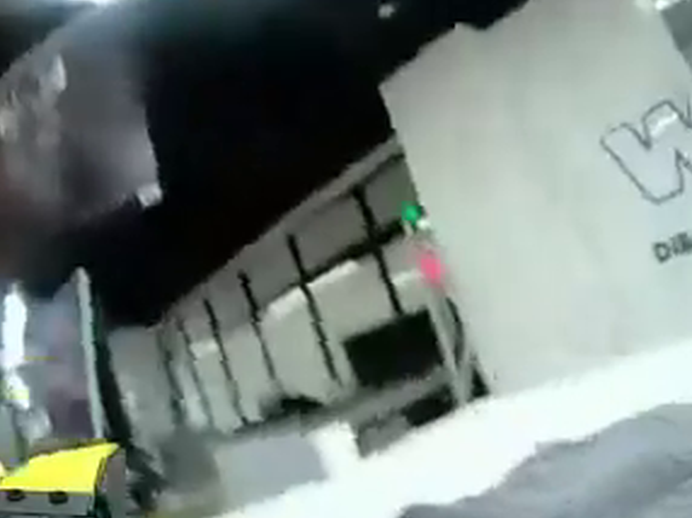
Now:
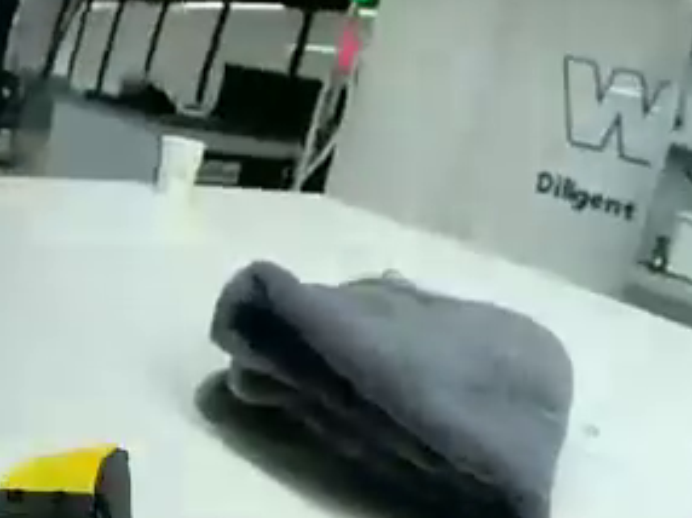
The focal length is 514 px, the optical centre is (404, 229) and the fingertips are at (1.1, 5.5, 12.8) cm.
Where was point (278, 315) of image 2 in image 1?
out of view
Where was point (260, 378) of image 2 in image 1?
out of view
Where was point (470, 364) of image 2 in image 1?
[618, 480]
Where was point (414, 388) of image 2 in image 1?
out of view
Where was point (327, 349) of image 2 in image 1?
out of view
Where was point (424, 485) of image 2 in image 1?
out of view
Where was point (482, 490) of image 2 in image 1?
out of view
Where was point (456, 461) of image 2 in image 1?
out of view
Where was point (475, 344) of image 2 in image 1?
[619, 461]
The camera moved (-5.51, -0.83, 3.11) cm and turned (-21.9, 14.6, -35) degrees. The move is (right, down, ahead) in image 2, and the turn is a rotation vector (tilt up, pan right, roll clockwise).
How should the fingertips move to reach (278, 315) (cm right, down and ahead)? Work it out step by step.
Same point in image 1: out of view, so can't triangulate
Depth ≈ 22.8 cm
Right of the camera = (x - centre x) × depth / focal length = (278 - 404) × 22.8 / 514 = -5.6 cm
Down from the camera = (y - centre y) × depth / focal length = (315 - 229) × 22.8 / 514 = 3.8 cm
Offset = (right, down, depth) - fingertips = (-5.6, 3.8, 22.8) - (1.1, 5.5, 12.8) = (-6.7, -1.7, 10.0) cm
If I closed now, would that point be between the fingertips? no
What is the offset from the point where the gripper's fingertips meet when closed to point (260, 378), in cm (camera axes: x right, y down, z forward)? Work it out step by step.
Same point in image 1: out of view, so can't triangulate
Depth ≈ 23.2 cm
Right of the camera ≈ -6.9 cm
Down from the camera ≈ 7.2 cm
Offset = (right, down, depth) - fingertips = (-6.9, 7.2, 23.2) - (1.1, 5.5, 12.8) = (-8.0, 1.7, 10.4) cm
If I closed now, would that point be between the fingertips? no
